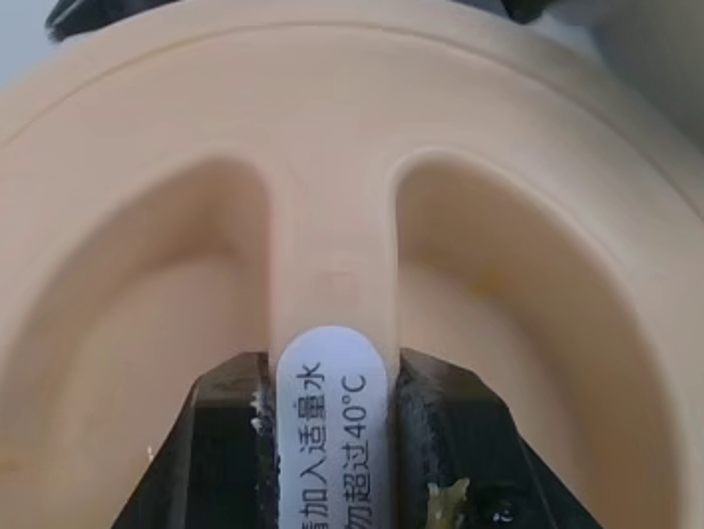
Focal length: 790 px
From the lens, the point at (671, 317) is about 112 millimetres away.
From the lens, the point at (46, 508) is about 101 millimetres away.
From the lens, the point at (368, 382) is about 91 millimetres away.
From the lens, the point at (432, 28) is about 122 millimetres away.
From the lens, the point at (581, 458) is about 118 millimetres away.
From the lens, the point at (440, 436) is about 76 millimetres away.
